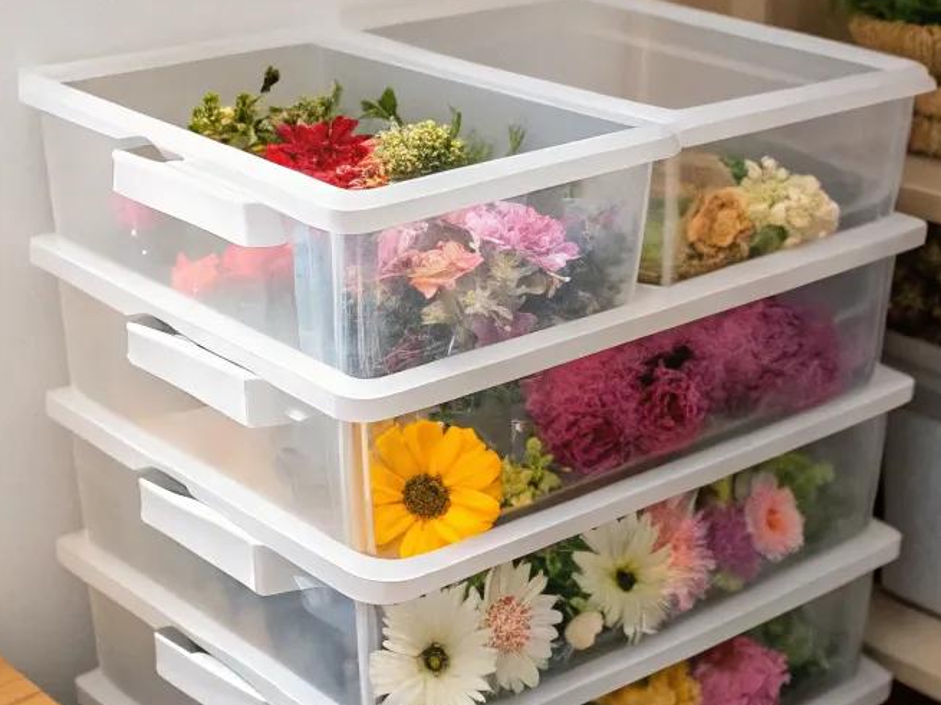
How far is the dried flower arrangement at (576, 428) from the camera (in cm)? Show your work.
Endpoints: (369, 501), (841, 345)
Actual size ≈ 30.9 cm
Apparent size = √((841 - 369)² + (501 - 345)²) = 497 px
Focal length ≈ 1820 px
Distance from the camera = focal length · actual size / apparent size = 1820 · 30.9 / 497 = 113.2 cm
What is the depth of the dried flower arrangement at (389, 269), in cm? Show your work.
Endpoints: (186, 125), (637, 194)
Actual size ≈ 26.5 cm
Apparent size = √((637 - 186)² + (194 - 125)²) = 456 px
Distance from the camera = focal length · actual size / apparent size = 1820 · 26.5 / 456 = 105.8 cm
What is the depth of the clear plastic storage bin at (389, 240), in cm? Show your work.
Endpoints: (23, 104), (641, 256)
Actual size ≈ 37.4 cm
Apparent size = √((641 - 23)² + (256 - 104)²) = 636 px
Distance from the camera = focal length · actual size / apparent size = 1820 · 37.4 / 636 = 107.0 cm
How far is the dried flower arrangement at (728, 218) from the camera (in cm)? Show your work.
Endpoints: (640, 269), (841, 210)
Actual size ≈ 13.7 cm
Apparent size = √((841 - 640)² + (269 - 210)²) = 209 px
Distance from the camera = focal length · actual size / apparent size = 1820 · 13.7 / 209 = 119.3 cm
